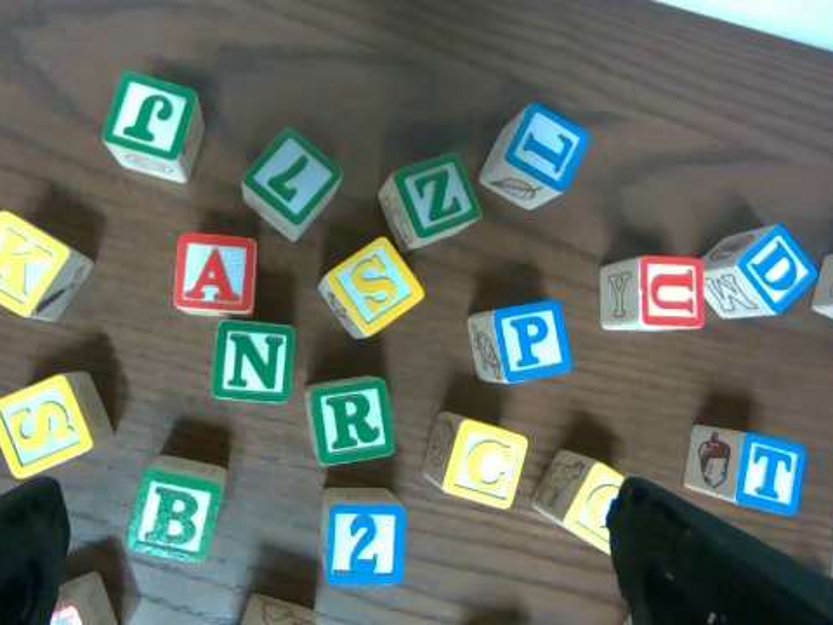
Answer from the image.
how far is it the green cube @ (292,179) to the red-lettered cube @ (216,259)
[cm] Approximately 4.3 cm
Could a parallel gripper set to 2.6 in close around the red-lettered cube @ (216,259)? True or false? True
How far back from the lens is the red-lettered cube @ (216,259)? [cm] Approximately 21.6 cm
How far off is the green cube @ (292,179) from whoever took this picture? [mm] Approximately 222 mm
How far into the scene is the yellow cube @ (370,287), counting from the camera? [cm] Approximately 22.3 cm
